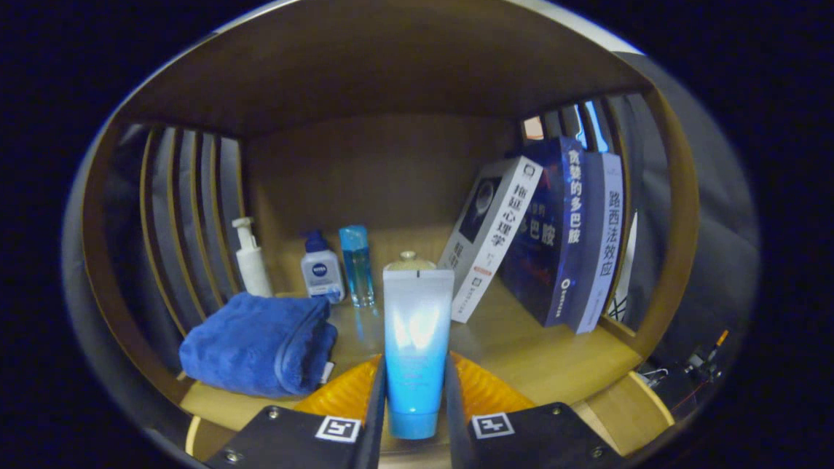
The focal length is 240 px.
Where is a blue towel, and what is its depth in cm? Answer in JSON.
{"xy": [256, 350], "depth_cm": 16.7}
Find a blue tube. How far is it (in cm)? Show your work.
Position in the image: (419, 288)
Edge pixels: (384, 354), (446, 354)
Apparent size = 446 − 384 = 62 px
True size ≈ 3.5 cm
Distance = focal length × true size ÷ apparent size = 240 × 3.5 ÷ 62 = 13.5 cm
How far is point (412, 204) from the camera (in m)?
0.408
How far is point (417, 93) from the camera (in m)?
0.263
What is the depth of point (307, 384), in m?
0.176
